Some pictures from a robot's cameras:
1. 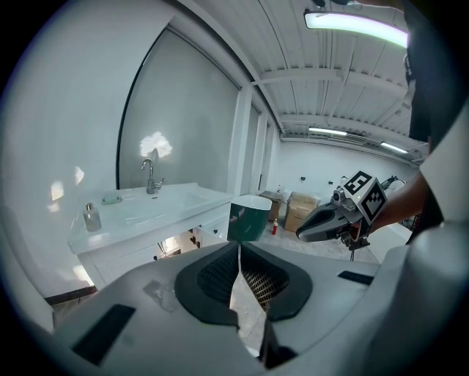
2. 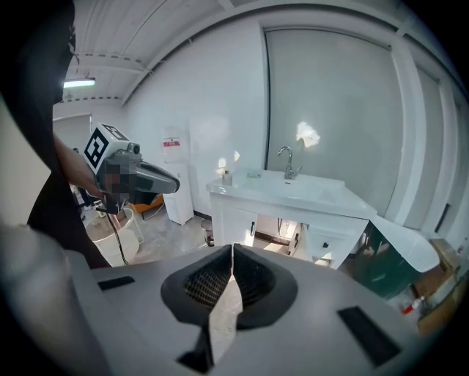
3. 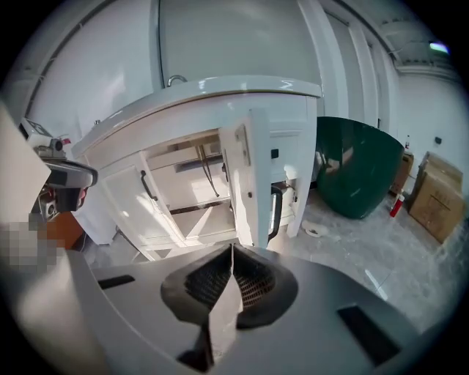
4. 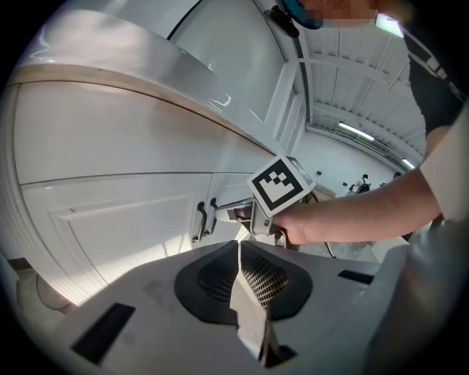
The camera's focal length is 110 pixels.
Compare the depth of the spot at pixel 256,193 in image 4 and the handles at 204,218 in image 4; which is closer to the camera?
That would be the spot at pixel 256,193 in image 4.
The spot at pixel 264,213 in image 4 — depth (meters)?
It's about 0.16 m away.
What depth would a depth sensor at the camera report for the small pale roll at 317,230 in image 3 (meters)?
I'd estimate 0.57 m.
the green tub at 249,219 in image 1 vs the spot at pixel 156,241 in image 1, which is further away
The farther one is the green tub at 249,219 in image 1.
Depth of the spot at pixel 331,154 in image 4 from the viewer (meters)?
Close to 3.04 m.
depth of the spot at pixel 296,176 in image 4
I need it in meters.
Looks like 0.14 m.
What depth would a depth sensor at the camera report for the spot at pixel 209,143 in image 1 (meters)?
Around 1.33 m.
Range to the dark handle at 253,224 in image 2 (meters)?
I'd estimate 0.64 m.
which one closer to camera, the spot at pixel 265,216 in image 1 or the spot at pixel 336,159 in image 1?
The spot at pixel 265,216 in image 1, it seems.
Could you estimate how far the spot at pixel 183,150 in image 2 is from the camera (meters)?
Close to 1.32 m.
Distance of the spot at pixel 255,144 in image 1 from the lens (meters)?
Depth: 2.46 m.
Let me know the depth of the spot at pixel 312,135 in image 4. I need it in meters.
3.29 m.
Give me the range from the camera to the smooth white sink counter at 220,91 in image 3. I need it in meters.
0.23 m from the camera.
